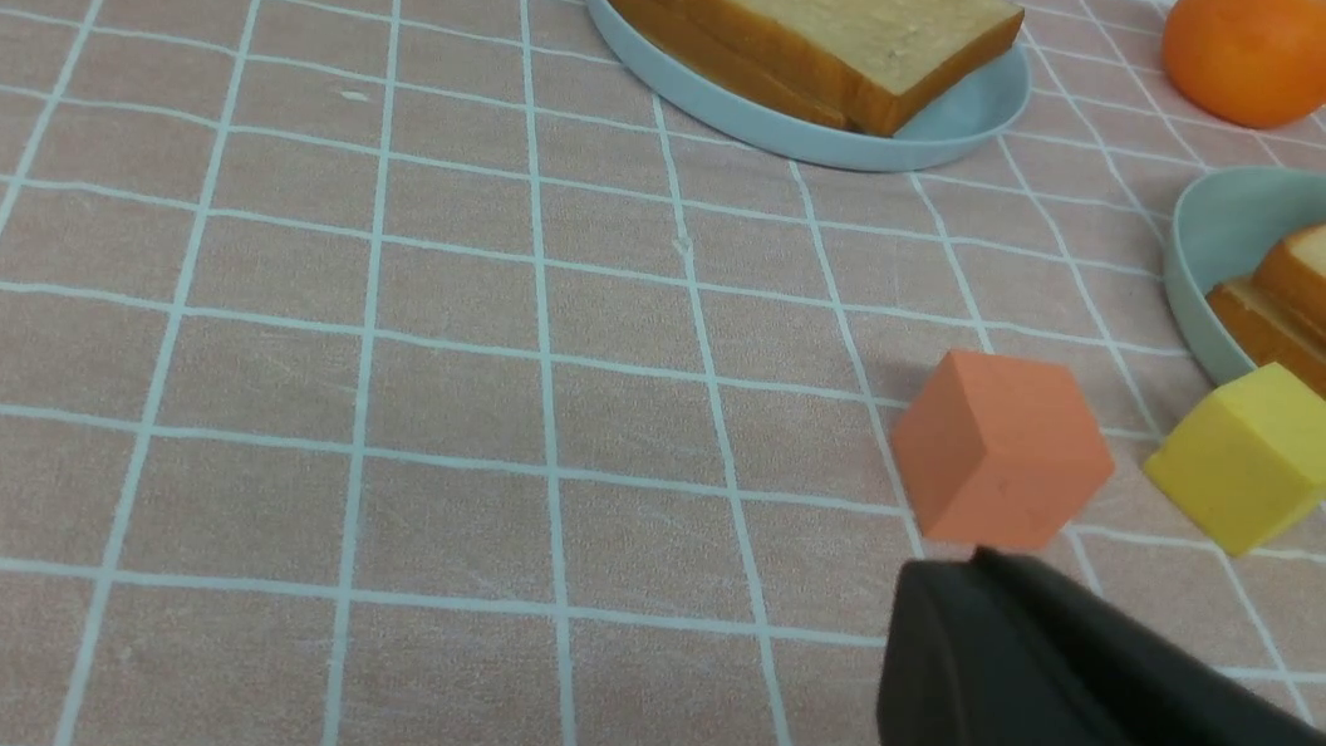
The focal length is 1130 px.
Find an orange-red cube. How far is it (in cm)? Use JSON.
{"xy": [1001, 447], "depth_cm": 28.8}
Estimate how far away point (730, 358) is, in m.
0.37
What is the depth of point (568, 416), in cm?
32.8
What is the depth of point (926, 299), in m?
0.40
